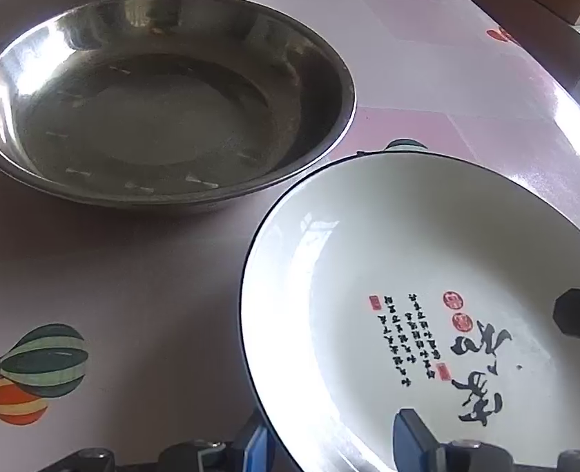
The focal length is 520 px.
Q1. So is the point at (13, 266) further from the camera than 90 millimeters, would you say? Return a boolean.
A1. true

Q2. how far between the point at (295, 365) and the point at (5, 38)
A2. around 313 millimeters

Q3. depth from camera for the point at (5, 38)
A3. around 308 millimeters

